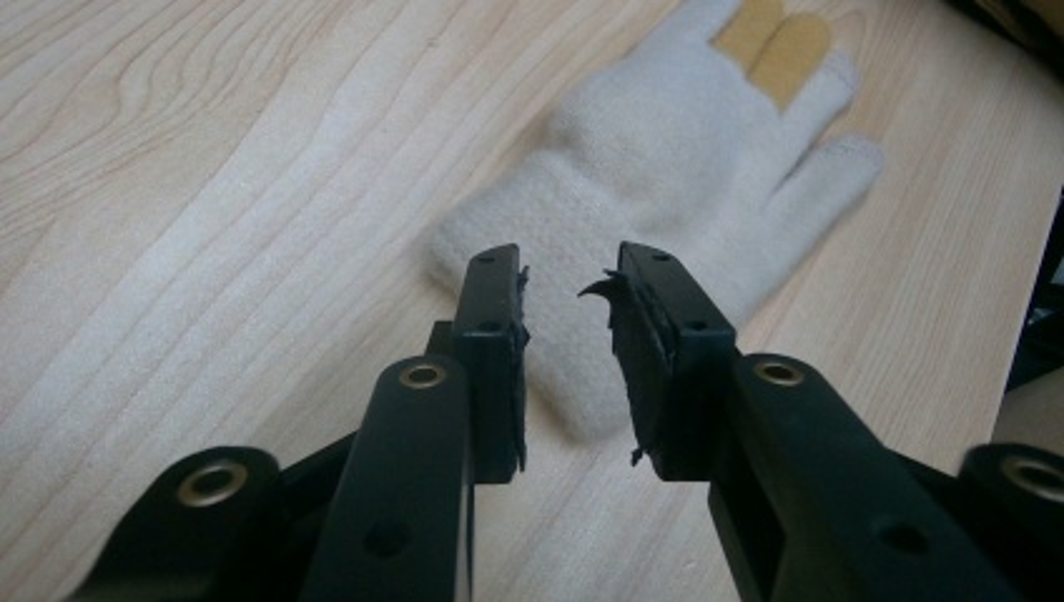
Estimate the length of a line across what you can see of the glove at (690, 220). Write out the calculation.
Physical size ≈ 8.9 cm
Opposite edges: (575, 91), (762, 301)
Size in pixels = √((762 − 575)² + (301 − 91)²) = 281 px
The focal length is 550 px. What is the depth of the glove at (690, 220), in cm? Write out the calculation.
Distance = focal length × physical size / size in pixels = 550 × 8.9 / 281 = 17.4 cm
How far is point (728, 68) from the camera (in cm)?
18.8
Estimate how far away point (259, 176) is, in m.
0.156
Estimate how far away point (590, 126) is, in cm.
15.5
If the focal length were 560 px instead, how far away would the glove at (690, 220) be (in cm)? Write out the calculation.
Distance = focal length × physical size / size in pixels = 560 × 8.9 / 281 = 17.7 cm
